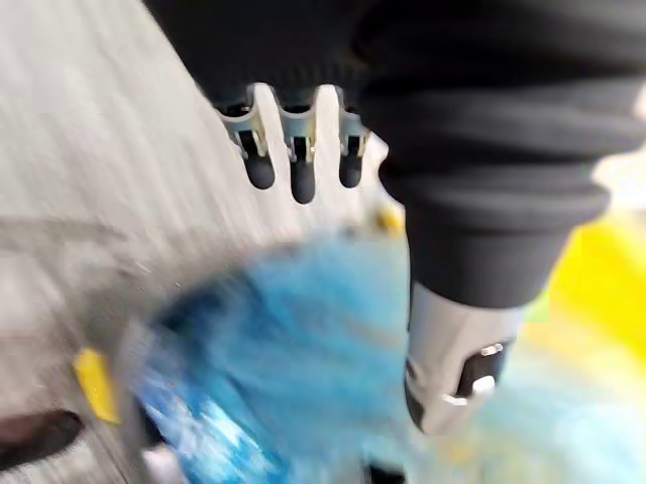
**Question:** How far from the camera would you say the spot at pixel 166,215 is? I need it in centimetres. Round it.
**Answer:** 54 cm

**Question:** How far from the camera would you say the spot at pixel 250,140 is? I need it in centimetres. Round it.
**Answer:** 14 cm

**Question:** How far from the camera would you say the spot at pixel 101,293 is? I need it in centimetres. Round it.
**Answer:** 47 cm

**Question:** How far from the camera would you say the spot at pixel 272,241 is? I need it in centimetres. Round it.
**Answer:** 70 cm

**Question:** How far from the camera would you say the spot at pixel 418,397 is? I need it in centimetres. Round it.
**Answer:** 11 cm

